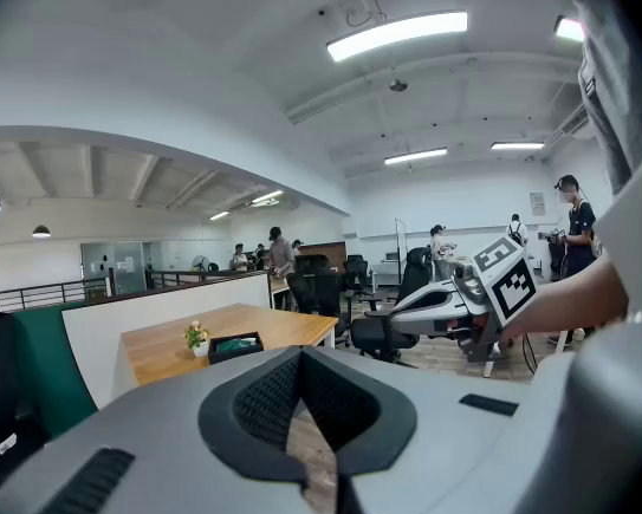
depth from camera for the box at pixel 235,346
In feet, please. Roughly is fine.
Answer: 2
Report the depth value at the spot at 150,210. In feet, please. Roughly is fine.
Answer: 14
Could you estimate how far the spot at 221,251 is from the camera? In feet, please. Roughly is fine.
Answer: 20
